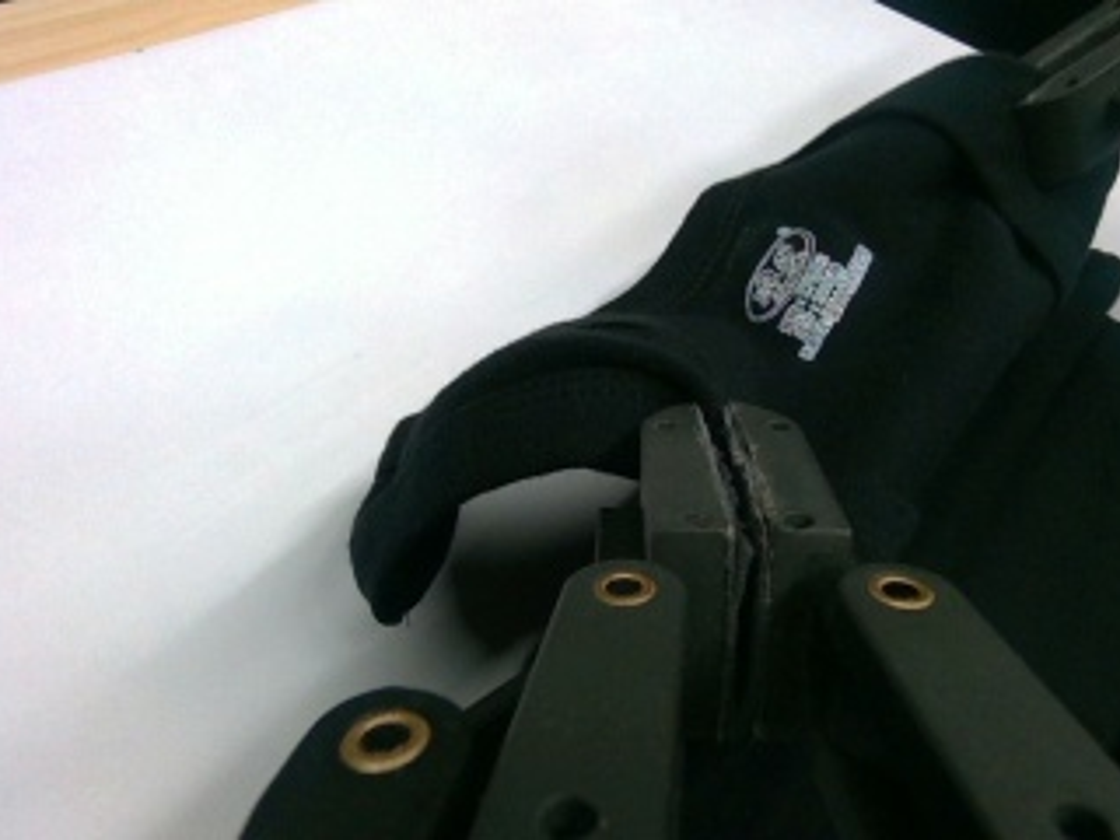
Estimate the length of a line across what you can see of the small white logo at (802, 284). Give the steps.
True span ≈ 2.3 cm
Endpoints: (760, 260), (845, 309)
Span in pixels = √((845 - 760)² + (309 - 260)²) = 98 px
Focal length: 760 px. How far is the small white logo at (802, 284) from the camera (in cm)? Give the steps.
Distance = focal length × true span / span in pixels = 760 × 2.3 / 98 = 17.8 cm
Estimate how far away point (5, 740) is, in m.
0.150
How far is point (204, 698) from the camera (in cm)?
16.2
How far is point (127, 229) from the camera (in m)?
0.242
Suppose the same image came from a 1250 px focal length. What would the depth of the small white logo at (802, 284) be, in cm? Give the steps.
Distance = focal length × true span / span in pixels = 1250 × 2.3 / 98 = 29.3 cm
